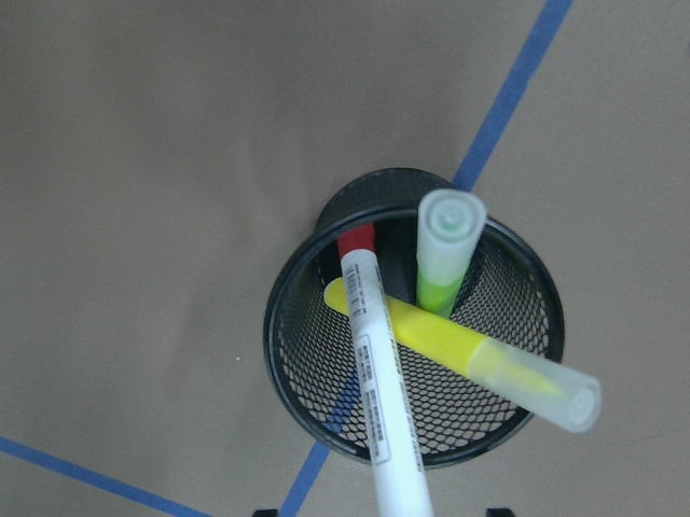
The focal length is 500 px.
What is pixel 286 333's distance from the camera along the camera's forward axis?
16.8 cm

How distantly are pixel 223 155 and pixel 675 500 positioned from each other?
305 millimetres

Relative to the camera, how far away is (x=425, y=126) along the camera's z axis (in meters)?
0.22

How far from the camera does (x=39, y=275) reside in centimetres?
25.5

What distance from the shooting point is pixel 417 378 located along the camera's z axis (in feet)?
0.71

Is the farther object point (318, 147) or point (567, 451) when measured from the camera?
point (567, 451)

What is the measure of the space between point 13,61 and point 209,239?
11.6 cm

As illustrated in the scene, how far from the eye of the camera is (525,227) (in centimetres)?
23.3

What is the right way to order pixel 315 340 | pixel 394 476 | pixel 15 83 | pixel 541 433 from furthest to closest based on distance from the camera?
pixel 541 433, pixel 15 83, pixel 315 340, pixel 394 476

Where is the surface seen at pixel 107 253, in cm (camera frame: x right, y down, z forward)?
(-11.8, -0.3, 24.9)

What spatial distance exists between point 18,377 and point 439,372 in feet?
0.75

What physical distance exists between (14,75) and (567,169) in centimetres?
25.3

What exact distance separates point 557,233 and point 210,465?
0.23m

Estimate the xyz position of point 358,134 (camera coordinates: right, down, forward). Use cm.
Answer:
(0.6, -5.7, 22.4)

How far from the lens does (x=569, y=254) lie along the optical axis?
0.775ft

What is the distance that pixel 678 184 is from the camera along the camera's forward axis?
0.733ft

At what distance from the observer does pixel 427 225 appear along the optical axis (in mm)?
122

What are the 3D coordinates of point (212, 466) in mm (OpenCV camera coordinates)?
(-76, 118, 286)

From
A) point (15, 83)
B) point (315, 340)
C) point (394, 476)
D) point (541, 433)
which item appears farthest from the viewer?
point (541, 433)

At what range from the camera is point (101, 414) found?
27.9 cm

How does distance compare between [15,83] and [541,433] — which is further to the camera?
[541,433]

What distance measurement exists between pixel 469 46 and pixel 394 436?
0.16 meters

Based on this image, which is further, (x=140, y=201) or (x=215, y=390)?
(x=215, y=390)
